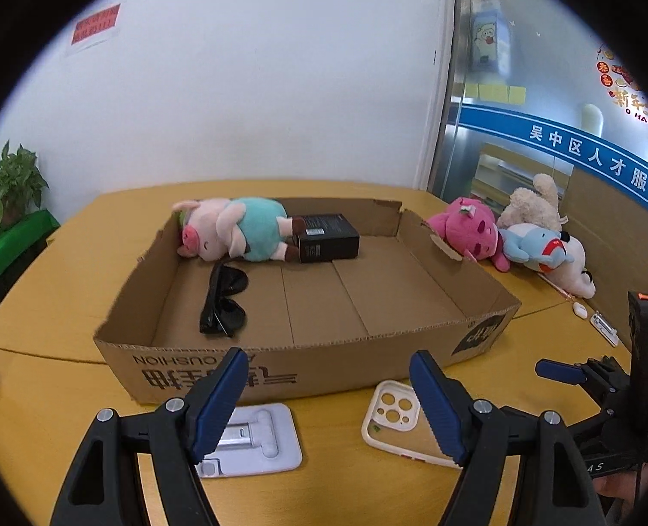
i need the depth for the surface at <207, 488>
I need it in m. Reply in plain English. Somewhere near 0.135 m.
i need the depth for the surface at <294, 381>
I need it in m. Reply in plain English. Somewhere near 0.203 m.
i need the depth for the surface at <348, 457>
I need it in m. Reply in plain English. Somewhere near 0.178 m.
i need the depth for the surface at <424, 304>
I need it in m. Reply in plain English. Somewhere near 0.367 m.
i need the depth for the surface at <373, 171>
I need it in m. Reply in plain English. Somewhere near 1.007 m.
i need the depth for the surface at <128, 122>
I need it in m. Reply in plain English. Somewhere near 0.646 m.
